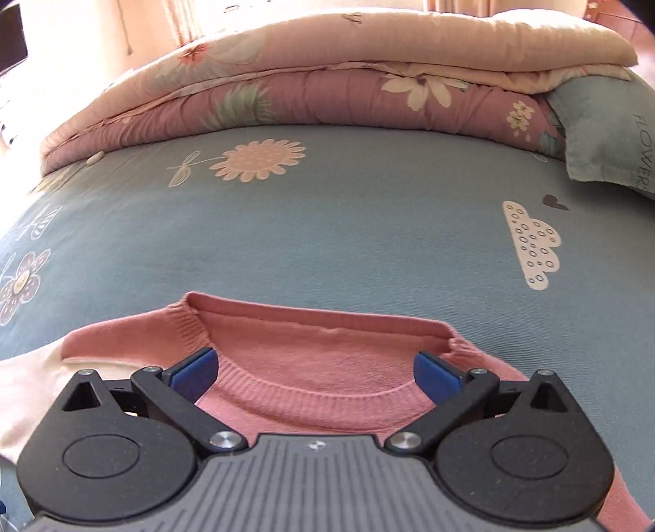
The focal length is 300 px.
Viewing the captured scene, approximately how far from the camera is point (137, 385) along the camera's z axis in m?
0.074

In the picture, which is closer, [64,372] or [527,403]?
[527,403]

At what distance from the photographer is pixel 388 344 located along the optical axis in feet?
0.656

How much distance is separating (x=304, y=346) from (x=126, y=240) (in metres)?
0.294

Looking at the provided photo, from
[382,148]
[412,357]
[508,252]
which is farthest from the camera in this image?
[382,148]

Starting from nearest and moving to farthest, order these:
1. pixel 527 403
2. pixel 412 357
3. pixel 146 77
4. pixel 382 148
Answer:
pixel 527 403
pixel 412 357
pixel 382 148
pixel 146 77

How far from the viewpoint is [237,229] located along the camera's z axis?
0.325 metres

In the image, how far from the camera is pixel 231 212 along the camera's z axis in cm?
35.0

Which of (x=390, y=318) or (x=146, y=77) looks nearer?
(x=390, y=318)

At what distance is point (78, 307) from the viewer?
0.276 metres

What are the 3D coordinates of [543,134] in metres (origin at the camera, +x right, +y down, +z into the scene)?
(0.375, -0.245, 0.357)

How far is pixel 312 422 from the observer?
0.176m

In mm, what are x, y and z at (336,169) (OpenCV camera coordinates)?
(25, -149, 387)

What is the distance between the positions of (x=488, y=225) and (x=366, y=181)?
156 millimetres

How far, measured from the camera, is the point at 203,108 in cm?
52.7

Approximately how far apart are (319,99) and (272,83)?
0.099 meters

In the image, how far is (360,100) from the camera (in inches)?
17.62

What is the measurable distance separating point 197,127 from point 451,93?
0.502 metres

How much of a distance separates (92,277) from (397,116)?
513mm

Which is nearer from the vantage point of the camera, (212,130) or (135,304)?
(135,304)

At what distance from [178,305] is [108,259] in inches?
7.17

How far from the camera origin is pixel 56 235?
0.405 meters

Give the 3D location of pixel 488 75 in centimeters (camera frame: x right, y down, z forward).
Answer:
(29.6, -35.7, 37.4)
